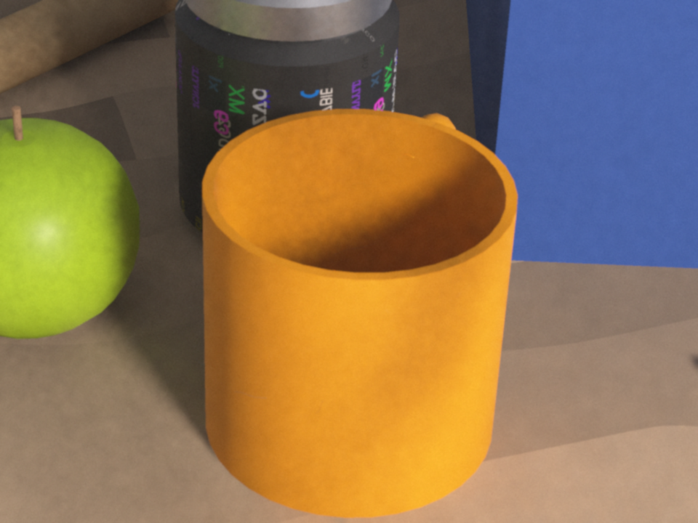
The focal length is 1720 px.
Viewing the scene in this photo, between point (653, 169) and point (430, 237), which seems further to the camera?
point (653, 169)

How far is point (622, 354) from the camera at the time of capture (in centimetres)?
52.9

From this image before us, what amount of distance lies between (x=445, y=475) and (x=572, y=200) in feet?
0.408

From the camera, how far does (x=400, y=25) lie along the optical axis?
703 mm

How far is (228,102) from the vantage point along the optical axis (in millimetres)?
527

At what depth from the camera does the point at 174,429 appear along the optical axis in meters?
0.492

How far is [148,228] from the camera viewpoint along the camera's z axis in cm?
57.5

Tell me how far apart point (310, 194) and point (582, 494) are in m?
0.115

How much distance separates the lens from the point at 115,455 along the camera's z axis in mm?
483

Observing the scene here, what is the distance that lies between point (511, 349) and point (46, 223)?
147 millimetres

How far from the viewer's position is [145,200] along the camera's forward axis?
589 millimetres

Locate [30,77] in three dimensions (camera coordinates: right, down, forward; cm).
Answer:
(-11.9, -6.9, 64.4)

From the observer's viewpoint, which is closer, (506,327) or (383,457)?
(383,457)

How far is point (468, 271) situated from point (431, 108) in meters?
0.225

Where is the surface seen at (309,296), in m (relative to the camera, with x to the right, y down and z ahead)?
(-0.010, 0.009, 0.425)

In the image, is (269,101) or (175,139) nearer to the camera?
(269,101)

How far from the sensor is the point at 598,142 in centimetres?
54.1
